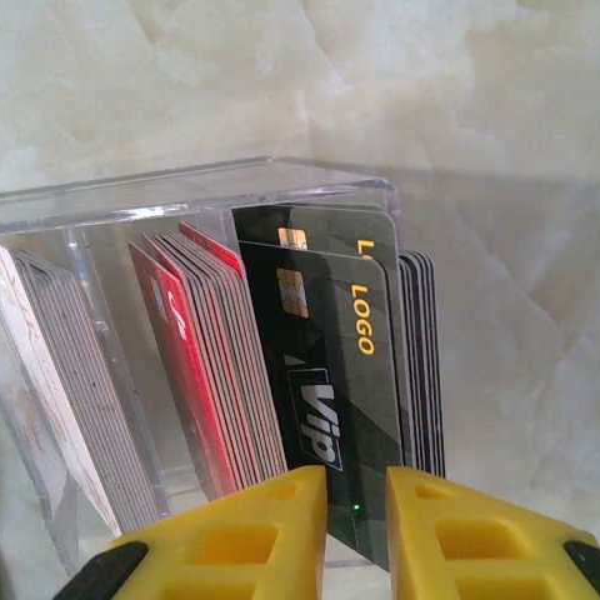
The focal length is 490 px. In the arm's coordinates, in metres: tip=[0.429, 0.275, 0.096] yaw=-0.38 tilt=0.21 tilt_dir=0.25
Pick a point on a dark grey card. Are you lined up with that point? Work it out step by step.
Dark grey card: at (331, 356)
Going straight down, the gripper lands at: (345, 440)
Gap right in the picture ~ -0.002 m
Gap up in the picture ~ 0.019 m
Picture right, in the arm's axes = (cos(yaw), sin(yaw)) = (cos(-0.38), sin(-0.38)) = (0.929, -0.371)
Picture up, in the arm's axes = (-sin(yaw), cos(yaw)) = (0.371, 0.929)
Move = gap right * picture right + gap up * picture up = -0.002 * (0.929, -0.371) + 0.019 * (0.371, 0.929) = (0.005, 0.018) m
Goal = tip + move = (0.429, 0.275) + (0.005, 0.018) = (0.434, 0.293) m
Length of the move = sqrt(0.005**2 + 0.018**2) = 0.019 m
Lined up (within 0.02 m)? 0.019 < 0.02, so yes
